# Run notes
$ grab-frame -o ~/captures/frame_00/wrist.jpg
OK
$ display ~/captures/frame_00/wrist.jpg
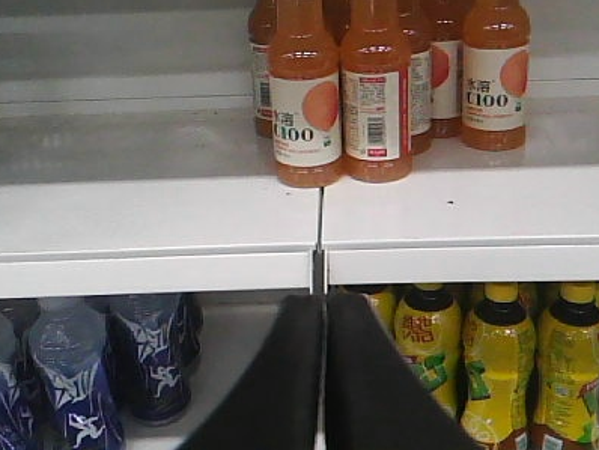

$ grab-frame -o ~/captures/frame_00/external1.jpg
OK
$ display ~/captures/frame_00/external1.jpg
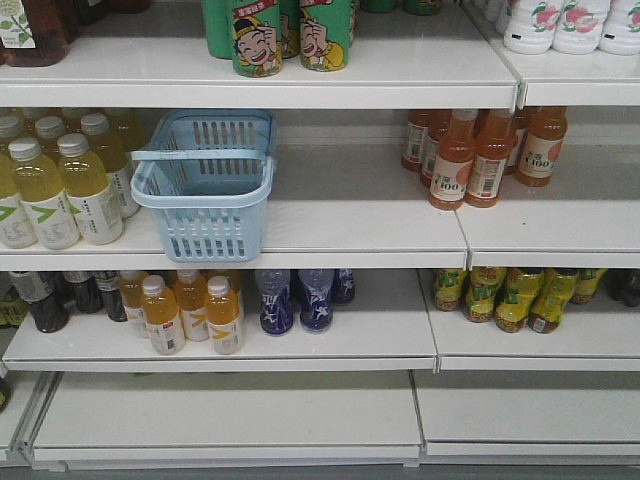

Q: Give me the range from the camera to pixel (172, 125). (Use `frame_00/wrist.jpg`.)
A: 86.2 cm
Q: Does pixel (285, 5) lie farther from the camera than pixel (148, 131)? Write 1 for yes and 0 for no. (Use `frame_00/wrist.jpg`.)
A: 0
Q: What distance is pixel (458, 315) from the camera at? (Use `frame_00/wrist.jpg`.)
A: 73.7 cm
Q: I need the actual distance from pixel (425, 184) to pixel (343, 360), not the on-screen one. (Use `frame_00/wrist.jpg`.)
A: 60.3 cm
